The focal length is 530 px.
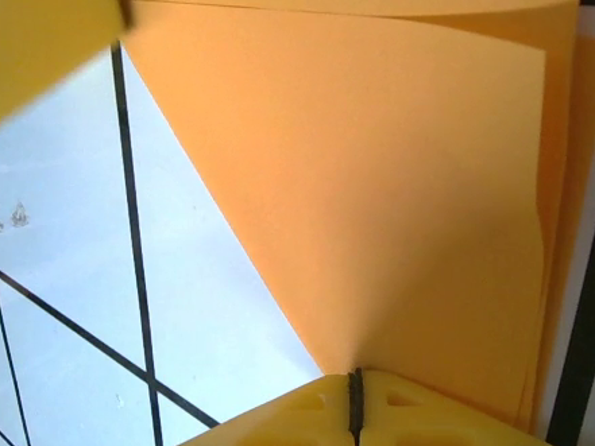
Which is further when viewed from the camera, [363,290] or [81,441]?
[81,441]

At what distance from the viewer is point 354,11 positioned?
0.239ft

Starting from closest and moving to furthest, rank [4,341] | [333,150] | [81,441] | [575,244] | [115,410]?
[575,244], [333,150], [115,410], [81,441], [4,341]

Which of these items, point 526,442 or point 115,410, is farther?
point 115,410

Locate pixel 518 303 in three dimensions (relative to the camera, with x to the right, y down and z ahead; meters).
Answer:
(0.030, 0.011, 0.069)

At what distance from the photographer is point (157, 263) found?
129 mm

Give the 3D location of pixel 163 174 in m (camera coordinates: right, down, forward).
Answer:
(-0.028, -0.010, 0.116)

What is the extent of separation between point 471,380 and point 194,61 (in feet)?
0.237

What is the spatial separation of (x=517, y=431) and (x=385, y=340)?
0.025m

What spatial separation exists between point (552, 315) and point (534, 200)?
0.016 metres

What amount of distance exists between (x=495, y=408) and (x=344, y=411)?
0.022 meters

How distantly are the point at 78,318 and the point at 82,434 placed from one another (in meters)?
0.054

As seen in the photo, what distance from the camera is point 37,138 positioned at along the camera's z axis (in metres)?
0.152

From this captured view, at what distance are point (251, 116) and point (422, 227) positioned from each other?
0.036m

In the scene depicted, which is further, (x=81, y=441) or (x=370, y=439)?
(x=81, y=441)

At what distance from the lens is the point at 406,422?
72 mm

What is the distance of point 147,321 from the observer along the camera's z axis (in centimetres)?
14.0

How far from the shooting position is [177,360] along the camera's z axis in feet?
0.446

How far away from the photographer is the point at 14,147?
16.4 cm

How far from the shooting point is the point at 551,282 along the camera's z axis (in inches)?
2.60

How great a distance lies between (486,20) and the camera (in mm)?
61

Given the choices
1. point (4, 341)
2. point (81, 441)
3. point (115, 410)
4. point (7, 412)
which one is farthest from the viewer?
point (7, 412)

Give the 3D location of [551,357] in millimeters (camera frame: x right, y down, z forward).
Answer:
(34, 18, 69)
